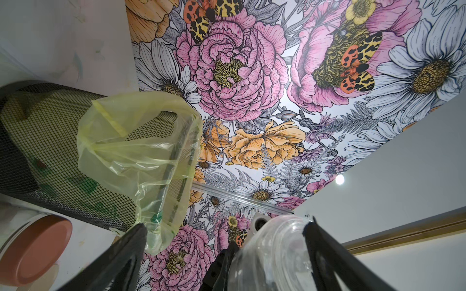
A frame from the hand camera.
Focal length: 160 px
Prompt: To center the gripper on the yellow-green bag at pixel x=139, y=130, go left or right? Answer in a sentence.
Response: Aligning the TCP with the yellow-green bag requires a shift to the left.

Prompt: How far do the fingertips need to slide left or right to match up with the jar at pixel x=34, y=232? Answer in a sentence.
Response: The horizontal offset in the image from the tool tip to the jar at pixel x=34, y=232 is 10.5 in to the left.

Prompt: fingertips to the yellow-green bag, forward component along the gripper's pointing direction only? Answer in a sentence.
Response: Along where the gripper points, the separation between its tips and the yellow-green bag is 4.9 in.

